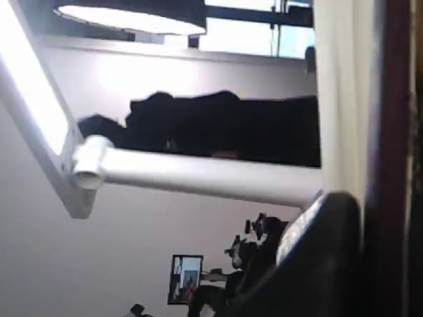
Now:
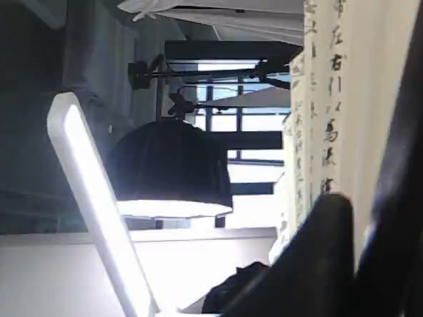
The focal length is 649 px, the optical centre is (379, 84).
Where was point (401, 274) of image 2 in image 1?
on the gripper
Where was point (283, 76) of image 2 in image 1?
out of view
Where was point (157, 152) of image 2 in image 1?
out of view
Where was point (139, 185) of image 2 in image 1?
out of view
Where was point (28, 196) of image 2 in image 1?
out of view
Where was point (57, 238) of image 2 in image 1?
hidden
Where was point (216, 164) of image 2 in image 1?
out of view
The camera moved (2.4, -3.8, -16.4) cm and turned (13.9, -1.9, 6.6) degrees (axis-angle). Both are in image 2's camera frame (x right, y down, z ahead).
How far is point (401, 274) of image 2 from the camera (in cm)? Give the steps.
In image 1: it moves with the camera, so can't triangulate
Estimated depth ≈ 9.2 cm
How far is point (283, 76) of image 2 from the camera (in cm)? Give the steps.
In image 1: out of view, so can't triangulate
Estimated depth ≈ 261.6 cm
